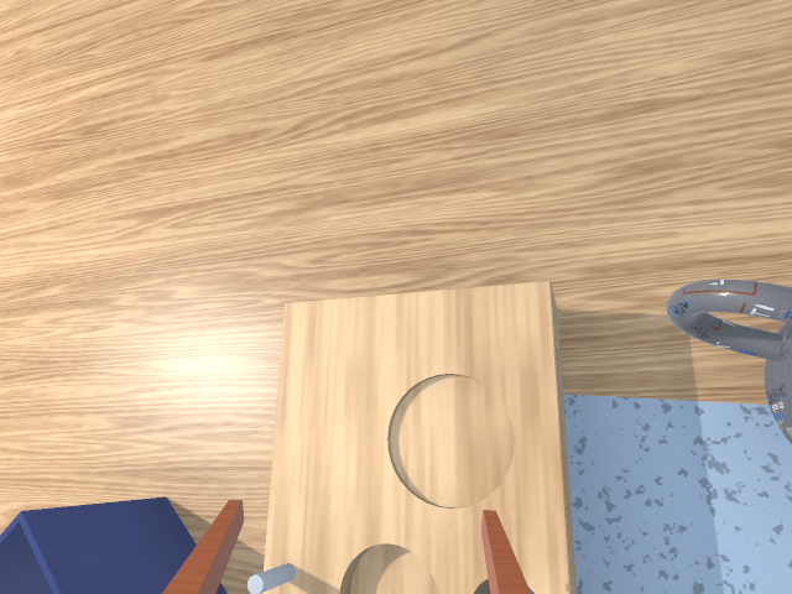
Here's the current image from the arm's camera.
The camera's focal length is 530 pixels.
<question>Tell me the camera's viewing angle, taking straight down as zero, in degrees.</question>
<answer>25</answer>
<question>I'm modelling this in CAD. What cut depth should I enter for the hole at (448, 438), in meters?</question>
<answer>0.003</answer>
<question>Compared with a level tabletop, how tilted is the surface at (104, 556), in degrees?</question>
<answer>90</answer>
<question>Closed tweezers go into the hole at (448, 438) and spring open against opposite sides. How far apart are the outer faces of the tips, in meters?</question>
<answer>0.047</answer>
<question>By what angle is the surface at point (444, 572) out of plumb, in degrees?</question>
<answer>90</answer>
